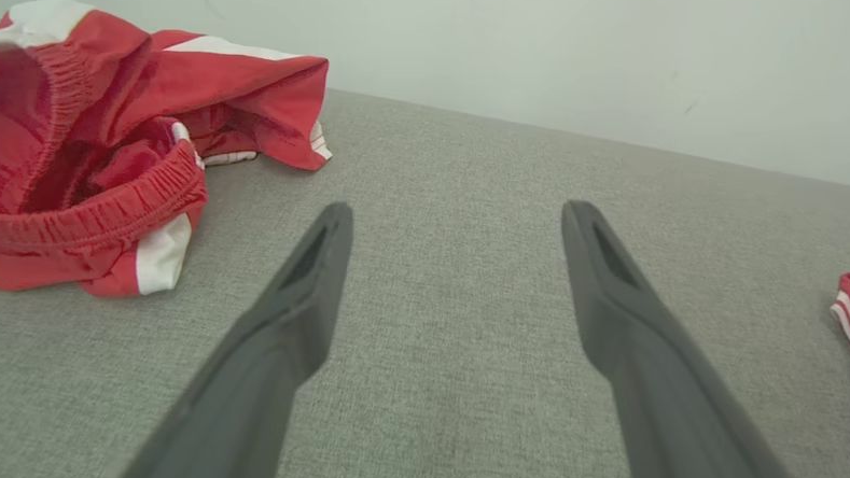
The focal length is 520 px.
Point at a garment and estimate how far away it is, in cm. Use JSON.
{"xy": [65, 121], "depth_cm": 20.6}
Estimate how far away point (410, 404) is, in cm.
20.3
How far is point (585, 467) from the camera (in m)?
0.193
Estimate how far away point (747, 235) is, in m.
0.343
